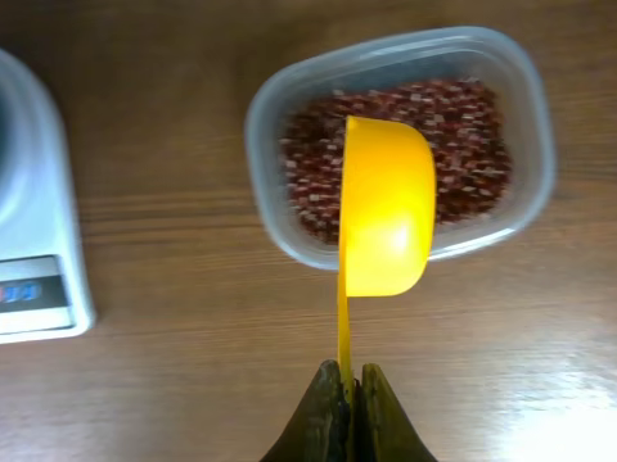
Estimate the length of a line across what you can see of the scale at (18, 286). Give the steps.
Actual size: about 20.1 cm
Edges: (21, 63), (21, 340)
Size in pixels = 340 - 63 = 277 px
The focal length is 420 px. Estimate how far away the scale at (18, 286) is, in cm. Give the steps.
Depth = focal length * actual size / size in pixels = 420 * 20.1 / 277 = 30.5 cm
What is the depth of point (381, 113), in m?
0.258
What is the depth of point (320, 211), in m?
0.257
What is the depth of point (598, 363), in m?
0.295
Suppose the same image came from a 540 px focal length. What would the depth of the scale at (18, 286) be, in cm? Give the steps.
Depth = focal length * actual size / size in pixels = 540 * 20.1 / 277 = 39.2 cm
